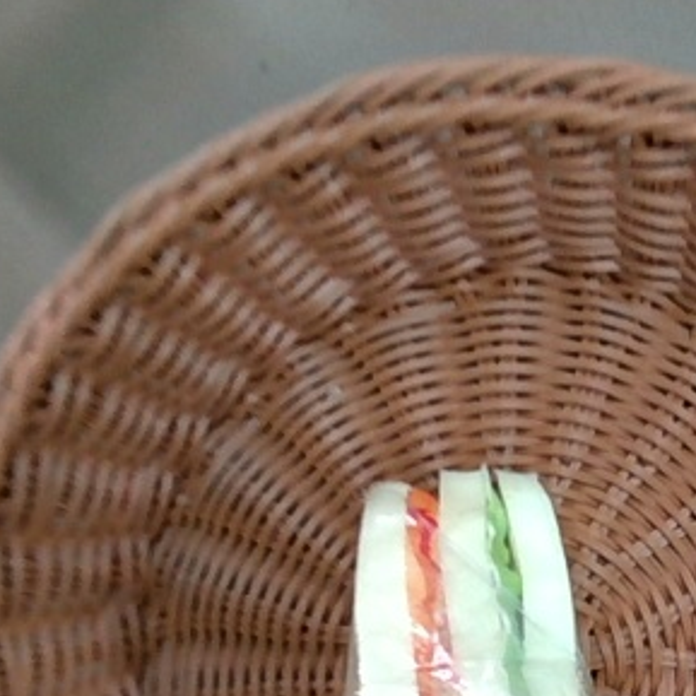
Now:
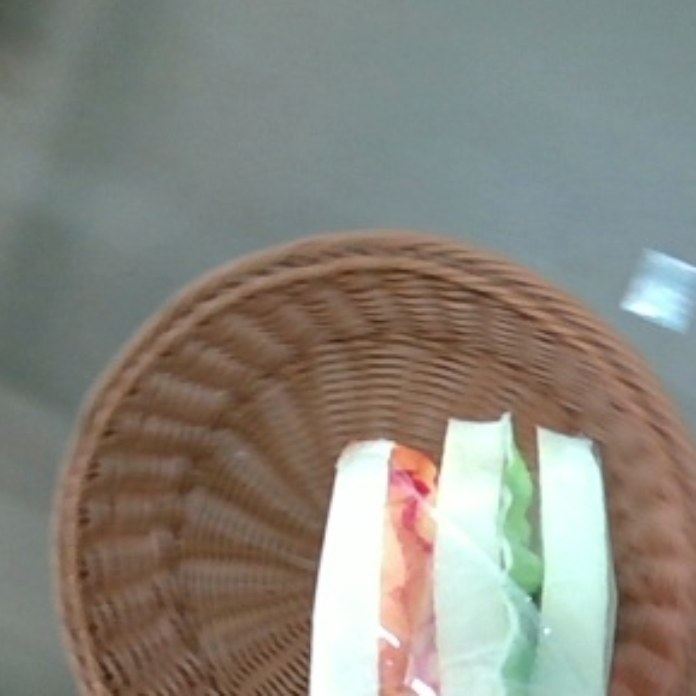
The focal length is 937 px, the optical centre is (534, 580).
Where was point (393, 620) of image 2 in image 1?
moved
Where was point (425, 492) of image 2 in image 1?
moved
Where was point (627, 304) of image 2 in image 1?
out of view
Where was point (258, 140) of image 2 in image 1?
out of view
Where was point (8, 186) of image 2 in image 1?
out of view
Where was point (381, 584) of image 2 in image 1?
moved
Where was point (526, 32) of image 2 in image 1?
out of view
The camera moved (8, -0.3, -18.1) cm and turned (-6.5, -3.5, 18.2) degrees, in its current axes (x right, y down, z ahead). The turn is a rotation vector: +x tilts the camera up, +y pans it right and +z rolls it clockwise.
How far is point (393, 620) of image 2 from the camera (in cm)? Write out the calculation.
Match in image 1: it moved, so can't triangulate
Estimated depth: about 14.2 cm
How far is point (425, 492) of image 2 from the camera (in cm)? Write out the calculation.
Match in image 1: it moved, so can't triangulate
Estimated depth: about 16.0 cm
